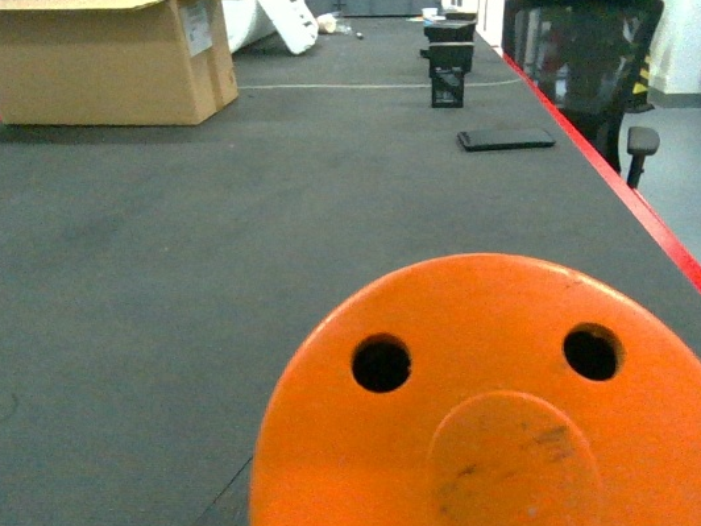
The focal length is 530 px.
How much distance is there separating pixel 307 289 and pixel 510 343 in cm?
50.8

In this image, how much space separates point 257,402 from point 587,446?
1.276 feet

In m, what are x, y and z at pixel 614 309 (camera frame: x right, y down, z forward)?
(0.043, 0.008, 0.084)

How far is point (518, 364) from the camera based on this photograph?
0.082m

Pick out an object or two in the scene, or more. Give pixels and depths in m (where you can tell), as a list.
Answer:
- orange cap [515,433]: 0.077 m
- black chair [581,44]

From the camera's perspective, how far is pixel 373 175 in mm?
876

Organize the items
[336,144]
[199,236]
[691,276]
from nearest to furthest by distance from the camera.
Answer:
[691,276] < [199,236] < [336,144]

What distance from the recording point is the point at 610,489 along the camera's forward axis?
72 millimetres

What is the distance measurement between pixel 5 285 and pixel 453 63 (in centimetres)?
94.3

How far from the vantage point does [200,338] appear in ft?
1.699

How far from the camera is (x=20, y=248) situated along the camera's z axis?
2.315 feet

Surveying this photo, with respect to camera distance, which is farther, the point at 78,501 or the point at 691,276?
the point at 691,276

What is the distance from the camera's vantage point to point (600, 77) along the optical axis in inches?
68.60

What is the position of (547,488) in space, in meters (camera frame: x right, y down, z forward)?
(0.028, 0.032, 0.073)

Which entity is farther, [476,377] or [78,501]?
[78,501]

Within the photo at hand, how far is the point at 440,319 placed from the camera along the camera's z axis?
87 millimetres

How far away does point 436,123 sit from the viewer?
1112 mm

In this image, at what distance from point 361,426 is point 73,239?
29.20 inches
